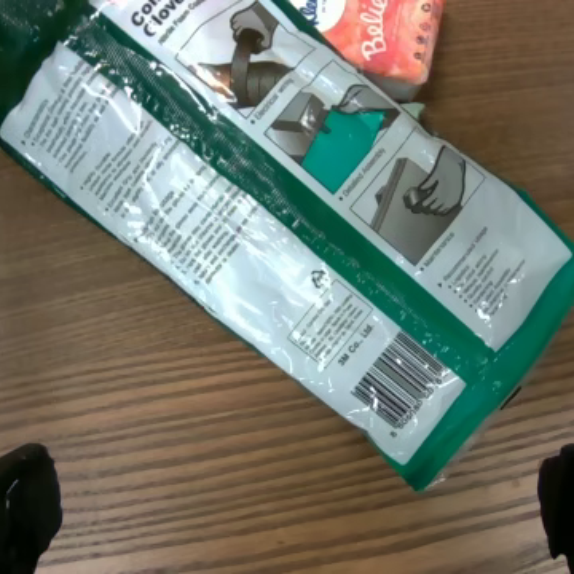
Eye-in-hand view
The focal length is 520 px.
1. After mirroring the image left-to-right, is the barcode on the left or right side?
Left
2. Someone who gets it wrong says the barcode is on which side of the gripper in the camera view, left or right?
Left
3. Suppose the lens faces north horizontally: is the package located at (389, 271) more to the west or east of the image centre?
East
